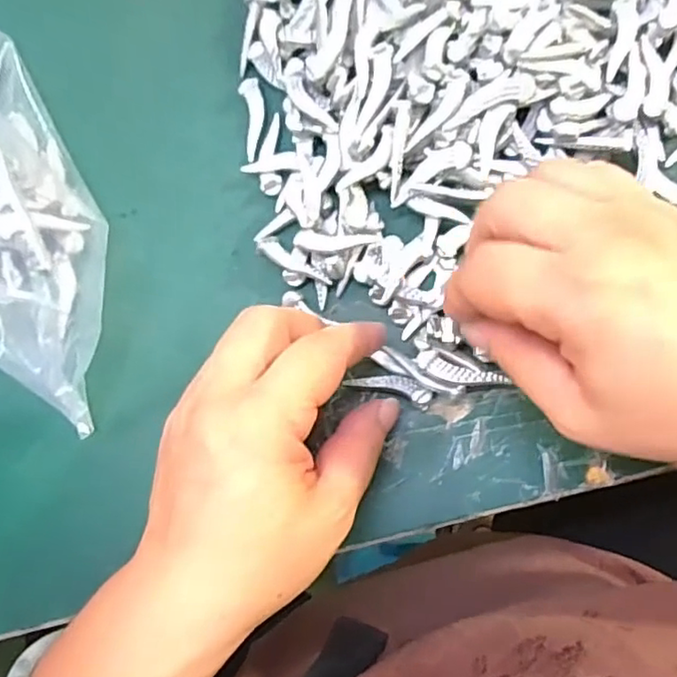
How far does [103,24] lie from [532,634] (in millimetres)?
345

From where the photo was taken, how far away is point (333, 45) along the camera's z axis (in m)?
0.284

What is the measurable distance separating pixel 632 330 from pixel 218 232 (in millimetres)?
199

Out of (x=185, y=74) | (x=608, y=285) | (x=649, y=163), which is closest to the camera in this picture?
(x=608, y=285)

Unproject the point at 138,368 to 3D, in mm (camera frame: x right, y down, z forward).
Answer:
(-90, 15, 288)

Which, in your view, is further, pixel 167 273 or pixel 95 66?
pixel 95 66

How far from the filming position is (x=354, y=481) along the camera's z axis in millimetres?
218

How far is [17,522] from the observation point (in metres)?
0.279

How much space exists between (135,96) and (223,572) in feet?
0.795

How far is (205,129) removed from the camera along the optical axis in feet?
1.038

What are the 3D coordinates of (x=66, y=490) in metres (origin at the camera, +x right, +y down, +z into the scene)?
(-0.122, 0.070, 0.281)

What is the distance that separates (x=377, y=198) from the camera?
28.3 centimetres

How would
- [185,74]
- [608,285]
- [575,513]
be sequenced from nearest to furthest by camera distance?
[608,285]
[185,74]
[575,513]

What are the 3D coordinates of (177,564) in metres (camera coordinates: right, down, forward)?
(-0.052, 0.074, 0.195)

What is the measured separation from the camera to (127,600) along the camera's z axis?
20.1 centimetres

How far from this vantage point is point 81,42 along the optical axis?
333 mm

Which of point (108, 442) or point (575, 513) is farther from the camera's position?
point (575, 513)

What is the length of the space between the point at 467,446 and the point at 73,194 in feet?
0.710

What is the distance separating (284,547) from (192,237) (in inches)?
6.43

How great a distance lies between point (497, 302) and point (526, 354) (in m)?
0.027

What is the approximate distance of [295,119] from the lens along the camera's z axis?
0.284 m

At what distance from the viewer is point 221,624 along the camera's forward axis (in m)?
0.188

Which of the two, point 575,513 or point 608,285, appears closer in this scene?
point 608,285
